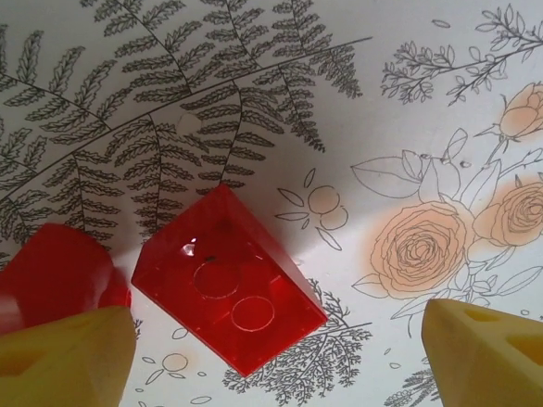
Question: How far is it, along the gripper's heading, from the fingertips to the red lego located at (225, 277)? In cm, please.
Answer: 0.7 centimeters

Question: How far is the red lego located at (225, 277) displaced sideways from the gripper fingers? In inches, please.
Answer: 0.5 inches to the left

